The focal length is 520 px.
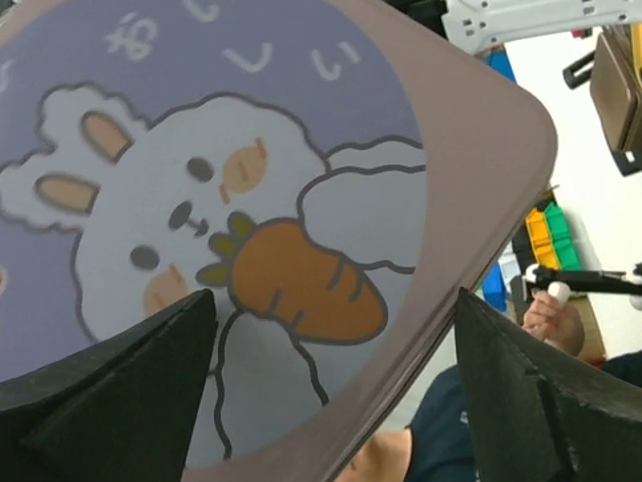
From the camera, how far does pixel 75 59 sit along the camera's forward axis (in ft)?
0.56

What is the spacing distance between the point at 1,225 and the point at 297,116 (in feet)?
0.32

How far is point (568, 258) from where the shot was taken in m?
1.78

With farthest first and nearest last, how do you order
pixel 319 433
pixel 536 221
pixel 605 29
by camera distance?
pixel 536 221 → pixel 605 29 → pixel 319 433

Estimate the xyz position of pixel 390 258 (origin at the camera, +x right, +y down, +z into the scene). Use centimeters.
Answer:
(2.0, 0.5, 14.6)

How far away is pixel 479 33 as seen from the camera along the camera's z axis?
1.529 feet

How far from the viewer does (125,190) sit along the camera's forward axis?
16.2cm

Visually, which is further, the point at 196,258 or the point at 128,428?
the point at 196,258

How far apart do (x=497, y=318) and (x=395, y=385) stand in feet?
0.14

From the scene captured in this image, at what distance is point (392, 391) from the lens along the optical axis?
0.14 m

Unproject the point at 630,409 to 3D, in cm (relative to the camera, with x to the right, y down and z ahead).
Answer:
(3.7, 2.0, 6.0)

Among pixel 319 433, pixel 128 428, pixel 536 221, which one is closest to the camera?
pixel 128 428

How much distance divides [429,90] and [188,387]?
4.17 inches

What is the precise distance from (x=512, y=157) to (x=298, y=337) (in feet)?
0.26

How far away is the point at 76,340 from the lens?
0.15m

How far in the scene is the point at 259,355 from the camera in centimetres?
14.6

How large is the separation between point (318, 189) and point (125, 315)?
6.7cm

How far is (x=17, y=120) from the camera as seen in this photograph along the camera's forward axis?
0.17 m

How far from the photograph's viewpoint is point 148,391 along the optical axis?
98 mm

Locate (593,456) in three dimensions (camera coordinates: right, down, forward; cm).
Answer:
(3.0, 2.4, 5.6)

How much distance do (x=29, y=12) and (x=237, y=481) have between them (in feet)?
0.54

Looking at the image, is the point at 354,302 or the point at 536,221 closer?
the point at 354,302

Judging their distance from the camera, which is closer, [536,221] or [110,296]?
[110,296]
